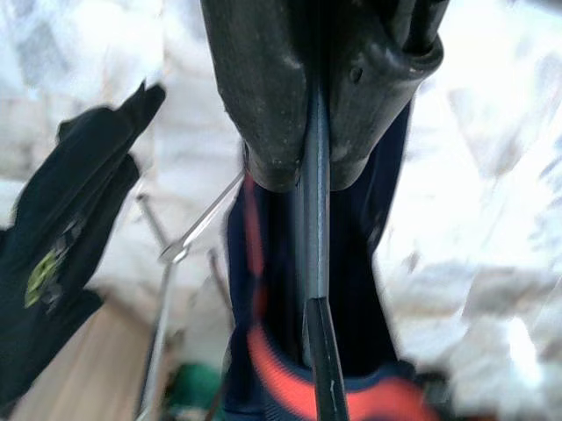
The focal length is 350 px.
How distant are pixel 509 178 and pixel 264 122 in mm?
1170

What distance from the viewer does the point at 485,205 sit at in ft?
3.600

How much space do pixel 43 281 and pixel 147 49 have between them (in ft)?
1.900

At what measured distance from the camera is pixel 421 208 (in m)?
1.124

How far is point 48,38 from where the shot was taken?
81.1 centimetres

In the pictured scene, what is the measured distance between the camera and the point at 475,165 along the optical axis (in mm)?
996

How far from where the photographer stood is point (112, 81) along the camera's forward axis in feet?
2.864

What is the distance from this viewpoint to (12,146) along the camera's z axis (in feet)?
3.356

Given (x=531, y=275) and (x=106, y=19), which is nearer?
(x=106, y=19)

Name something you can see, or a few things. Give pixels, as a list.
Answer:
- wire (321, 351)

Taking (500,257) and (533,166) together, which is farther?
(500,257)

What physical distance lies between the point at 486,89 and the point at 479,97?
0.94 inches

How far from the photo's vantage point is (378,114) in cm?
6.3

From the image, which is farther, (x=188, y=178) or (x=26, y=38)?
(x=188, y=178)

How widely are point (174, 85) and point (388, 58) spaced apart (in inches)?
35.47

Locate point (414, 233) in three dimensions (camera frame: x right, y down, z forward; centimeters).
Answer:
(45.5, 6.7, 120.6)

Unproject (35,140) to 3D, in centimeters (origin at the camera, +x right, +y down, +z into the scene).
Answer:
(-72.1, -21.3, 100.5)

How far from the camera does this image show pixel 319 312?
81mm
